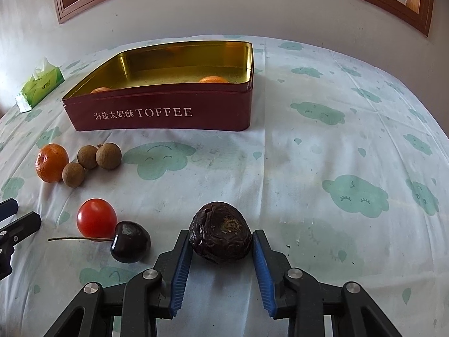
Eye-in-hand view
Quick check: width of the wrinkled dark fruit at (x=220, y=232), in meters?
0.035 m or so.
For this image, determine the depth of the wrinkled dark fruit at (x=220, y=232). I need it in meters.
Depth: 0.108 m.
